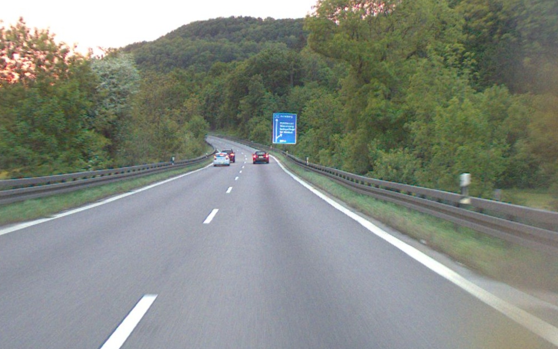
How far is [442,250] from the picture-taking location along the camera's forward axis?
16.3 meters

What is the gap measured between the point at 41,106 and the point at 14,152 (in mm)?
4102

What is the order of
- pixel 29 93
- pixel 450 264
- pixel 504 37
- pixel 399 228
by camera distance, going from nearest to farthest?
pixel 450 264 → pixel 399 228 → pixel 504 37 → pixel 29 93

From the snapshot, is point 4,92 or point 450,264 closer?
point 450,264

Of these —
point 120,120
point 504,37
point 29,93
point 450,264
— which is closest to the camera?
point 450,264

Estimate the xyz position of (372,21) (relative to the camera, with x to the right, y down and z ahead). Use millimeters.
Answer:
(8156, -12824, 79586)

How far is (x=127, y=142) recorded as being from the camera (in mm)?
68532

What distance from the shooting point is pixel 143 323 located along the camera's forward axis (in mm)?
8651

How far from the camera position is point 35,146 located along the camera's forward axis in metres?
52.2

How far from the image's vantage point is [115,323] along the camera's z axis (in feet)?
28.3

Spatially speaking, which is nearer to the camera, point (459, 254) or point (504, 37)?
point (459, 254)

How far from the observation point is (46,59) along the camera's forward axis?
54003 mm

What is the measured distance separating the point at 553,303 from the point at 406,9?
70.5 metres

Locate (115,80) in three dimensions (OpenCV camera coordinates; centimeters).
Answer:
(-1062, -577, 5880)

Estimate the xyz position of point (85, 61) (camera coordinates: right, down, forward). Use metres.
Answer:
(-12.03, -6.71, 56.47)

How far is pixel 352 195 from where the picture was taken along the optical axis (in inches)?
1347

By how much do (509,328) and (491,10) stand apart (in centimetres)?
3424

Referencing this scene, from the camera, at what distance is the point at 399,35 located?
76.2 metres

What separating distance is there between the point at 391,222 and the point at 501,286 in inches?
421

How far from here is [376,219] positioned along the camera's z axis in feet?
79.7

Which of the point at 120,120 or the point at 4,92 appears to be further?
the point at 120,120

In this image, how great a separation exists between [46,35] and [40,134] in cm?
840

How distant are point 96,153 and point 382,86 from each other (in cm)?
3007
